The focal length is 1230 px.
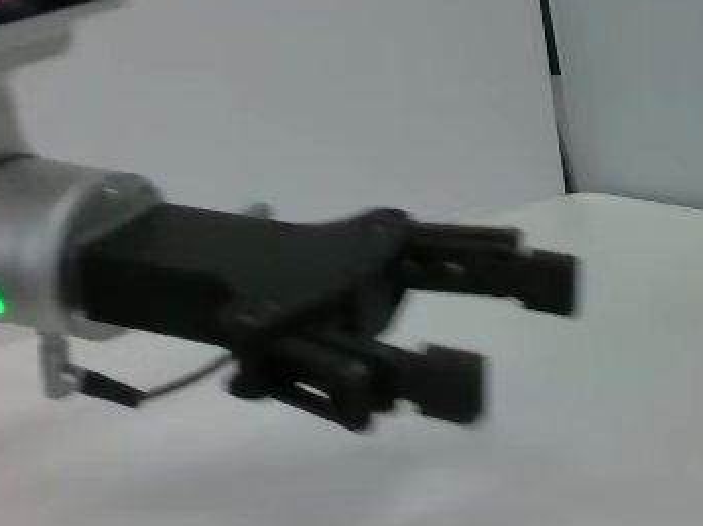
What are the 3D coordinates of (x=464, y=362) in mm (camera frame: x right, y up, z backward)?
(32, -28, -348)

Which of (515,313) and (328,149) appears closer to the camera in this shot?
(515,313)

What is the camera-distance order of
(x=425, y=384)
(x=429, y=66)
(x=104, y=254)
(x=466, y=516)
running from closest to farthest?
(x=425, y=384), (x=104, y=254), (x=466, y=516), (x=429, y=66)

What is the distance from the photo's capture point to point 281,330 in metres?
0.361

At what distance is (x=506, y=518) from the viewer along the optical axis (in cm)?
44.8

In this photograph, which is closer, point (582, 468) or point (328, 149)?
point (582, 468)

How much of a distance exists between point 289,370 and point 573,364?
0.264m

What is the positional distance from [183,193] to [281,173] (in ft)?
0.239

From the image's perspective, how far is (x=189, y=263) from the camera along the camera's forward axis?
0.389 m

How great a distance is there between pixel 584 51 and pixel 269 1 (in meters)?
0.254

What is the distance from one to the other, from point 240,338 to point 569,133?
2.301ft

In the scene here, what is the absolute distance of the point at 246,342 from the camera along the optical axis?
358 mm

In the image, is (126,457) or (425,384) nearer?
(425,384)

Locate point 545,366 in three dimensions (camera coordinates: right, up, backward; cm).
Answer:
(9.5, -5.1, -59.9)

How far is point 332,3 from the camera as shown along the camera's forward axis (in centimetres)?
90.4

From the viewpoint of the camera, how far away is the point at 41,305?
0.407 m

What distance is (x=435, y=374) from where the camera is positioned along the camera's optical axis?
346 mm

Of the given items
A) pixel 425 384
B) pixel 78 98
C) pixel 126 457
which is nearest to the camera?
pixel 425 384

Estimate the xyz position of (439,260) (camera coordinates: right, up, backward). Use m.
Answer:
(0.030, 0.001, -0.415)

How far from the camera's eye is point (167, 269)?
15.26 inches

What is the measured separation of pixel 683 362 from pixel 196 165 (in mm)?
431

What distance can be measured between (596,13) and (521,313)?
1.091 feet

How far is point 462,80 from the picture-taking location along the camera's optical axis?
96.0 centimetres
